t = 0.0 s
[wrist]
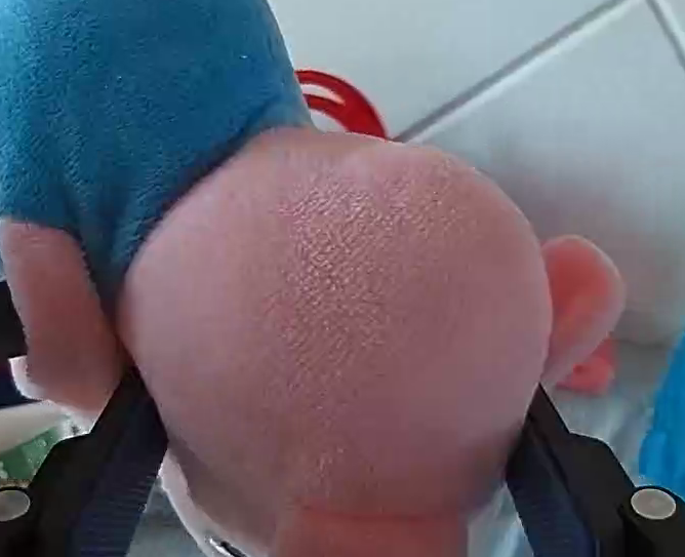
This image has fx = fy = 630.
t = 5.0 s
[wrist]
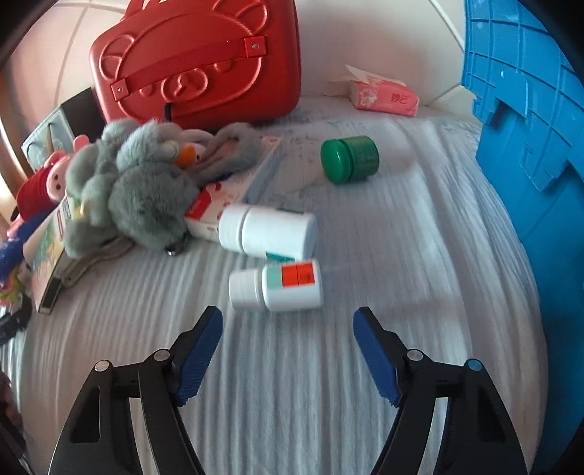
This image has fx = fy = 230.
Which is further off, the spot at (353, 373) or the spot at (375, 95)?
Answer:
the spot at (375, 95)
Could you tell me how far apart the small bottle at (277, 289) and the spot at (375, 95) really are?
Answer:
around 36.4cm
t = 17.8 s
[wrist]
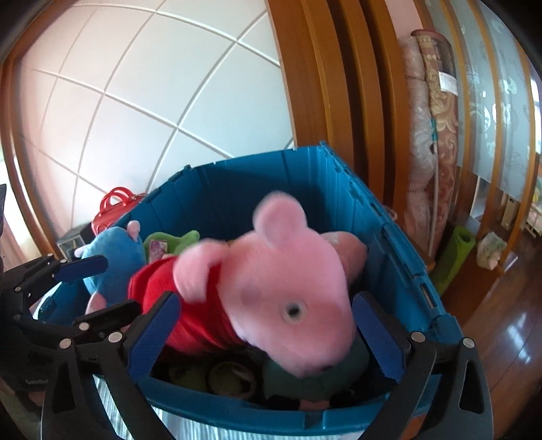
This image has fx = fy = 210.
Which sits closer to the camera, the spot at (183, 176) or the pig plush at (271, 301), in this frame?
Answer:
the pig plush at (271, 301)
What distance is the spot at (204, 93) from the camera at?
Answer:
around 63.1cm
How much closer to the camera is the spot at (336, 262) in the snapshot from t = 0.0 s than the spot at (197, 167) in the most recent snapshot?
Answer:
48.3cm
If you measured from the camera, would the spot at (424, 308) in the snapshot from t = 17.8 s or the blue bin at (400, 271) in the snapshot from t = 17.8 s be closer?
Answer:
the spot at (424, 308) in the snapshot from t = 17.8 s
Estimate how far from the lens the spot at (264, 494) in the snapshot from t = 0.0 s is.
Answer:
around 9.3cm
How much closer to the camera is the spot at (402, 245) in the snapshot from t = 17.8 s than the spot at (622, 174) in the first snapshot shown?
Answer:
51.1cm
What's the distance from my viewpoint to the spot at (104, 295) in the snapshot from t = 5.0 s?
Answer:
around 14.1cm
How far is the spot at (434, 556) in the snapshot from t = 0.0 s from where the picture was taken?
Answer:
around 8.8cm
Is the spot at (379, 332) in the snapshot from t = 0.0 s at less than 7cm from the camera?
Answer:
no
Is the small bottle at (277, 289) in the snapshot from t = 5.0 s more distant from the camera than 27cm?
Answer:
no
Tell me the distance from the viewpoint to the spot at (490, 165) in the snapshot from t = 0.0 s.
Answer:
around 67.4cm
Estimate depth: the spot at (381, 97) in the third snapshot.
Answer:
around 57.4cm
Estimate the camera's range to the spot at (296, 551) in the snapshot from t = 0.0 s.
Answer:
around 8.6cm
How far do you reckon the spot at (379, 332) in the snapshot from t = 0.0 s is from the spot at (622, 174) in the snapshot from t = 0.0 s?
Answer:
around 65.0cm
